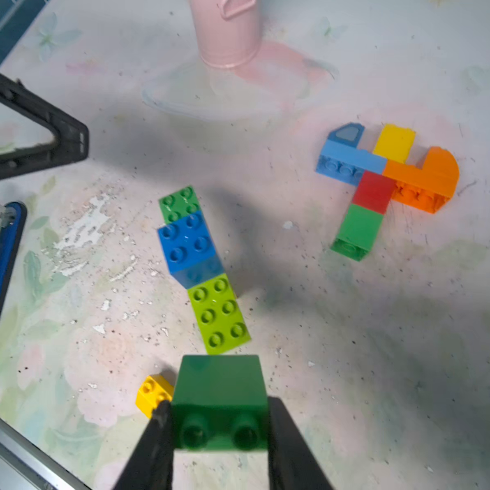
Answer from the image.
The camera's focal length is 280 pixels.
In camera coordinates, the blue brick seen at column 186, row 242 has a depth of 0.18 metres.
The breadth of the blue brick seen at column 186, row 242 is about 0.03 metres.
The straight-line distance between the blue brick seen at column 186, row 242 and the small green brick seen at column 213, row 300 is 0.04 metres.
